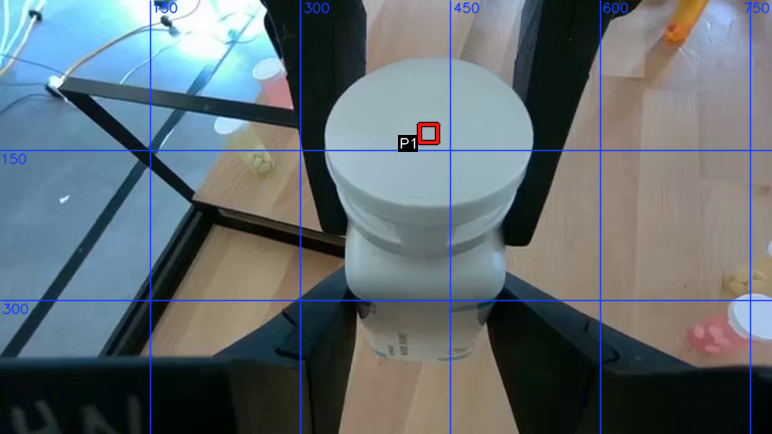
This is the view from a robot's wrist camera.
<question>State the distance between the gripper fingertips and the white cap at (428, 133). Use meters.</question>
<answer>0.054</answer>
